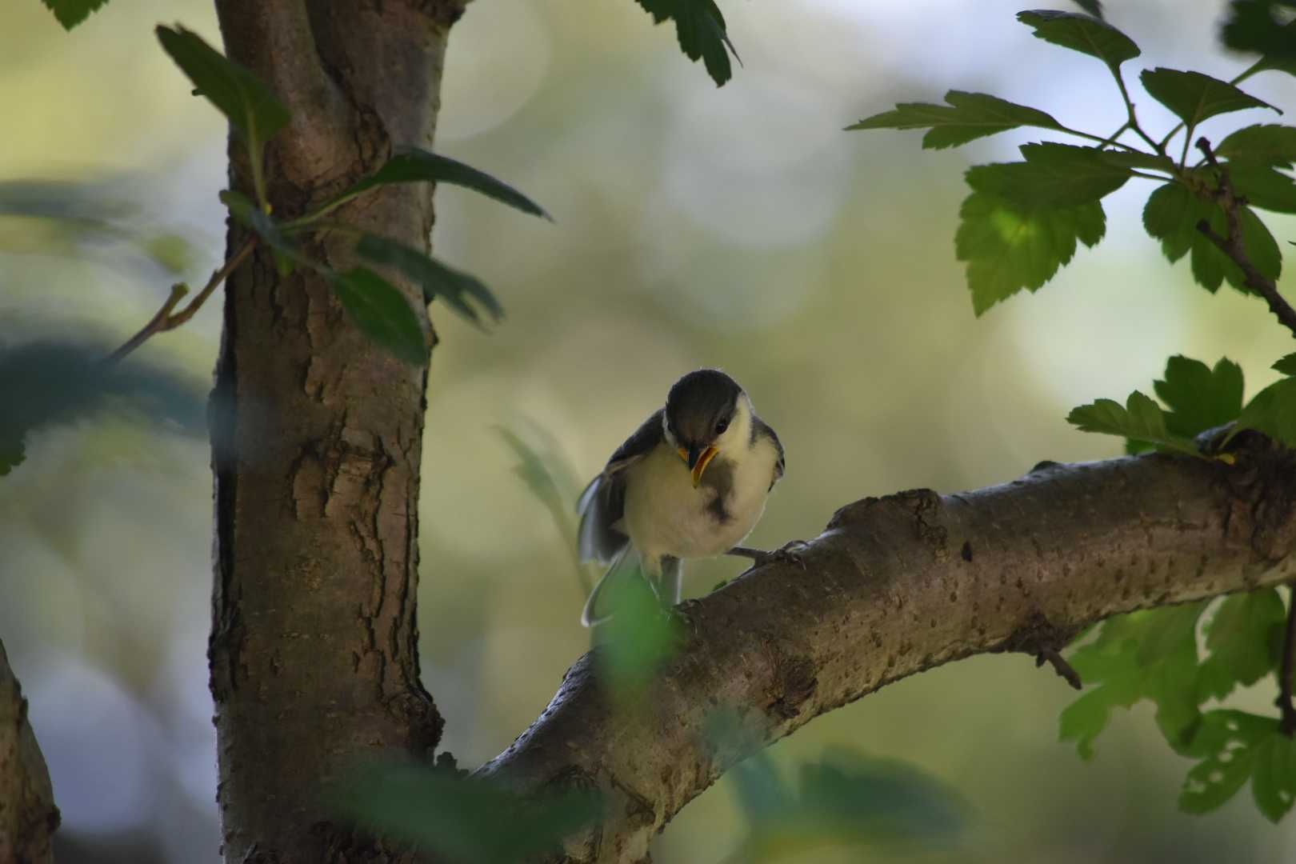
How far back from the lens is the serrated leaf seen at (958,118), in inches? 20.1 inches
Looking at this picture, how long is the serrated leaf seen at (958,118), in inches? 2.3 inches
